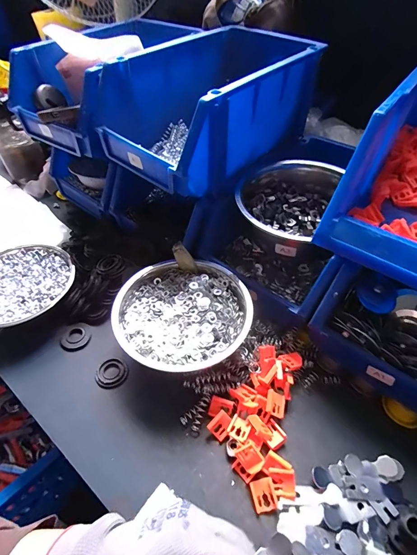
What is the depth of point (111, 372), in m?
0.421
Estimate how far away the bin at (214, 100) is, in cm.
49.8
